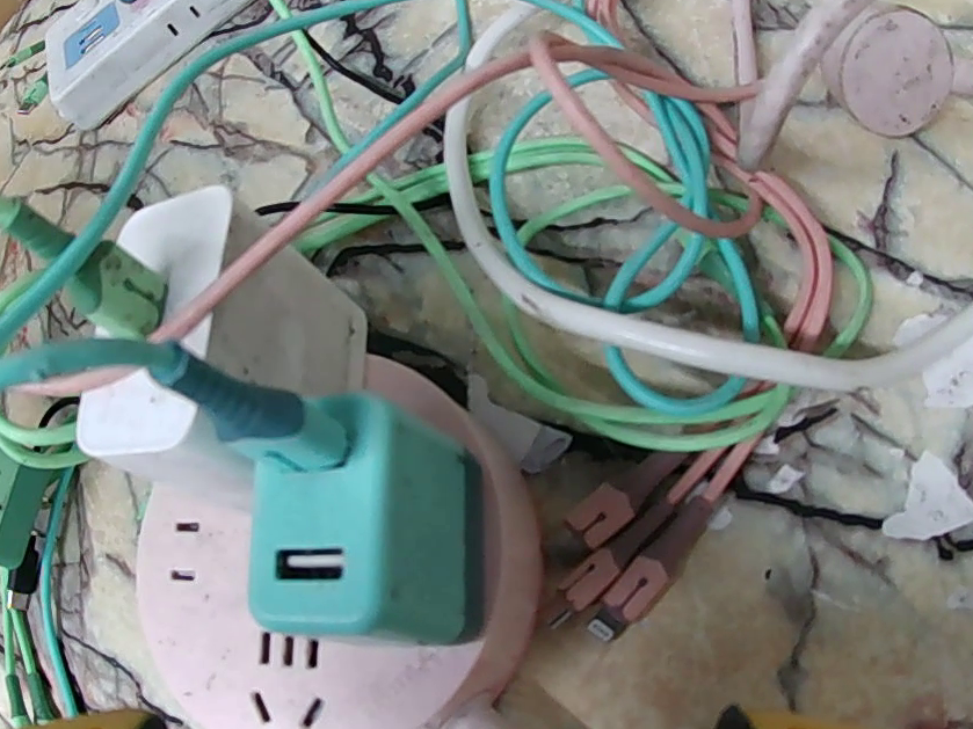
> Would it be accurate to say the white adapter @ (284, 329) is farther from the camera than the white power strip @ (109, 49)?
no
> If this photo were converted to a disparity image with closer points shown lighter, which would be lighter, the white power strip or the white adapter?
the white adapter
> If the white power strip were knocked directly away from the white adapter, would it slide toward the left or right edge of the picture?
left
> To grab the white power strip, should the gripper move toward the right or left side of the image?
left
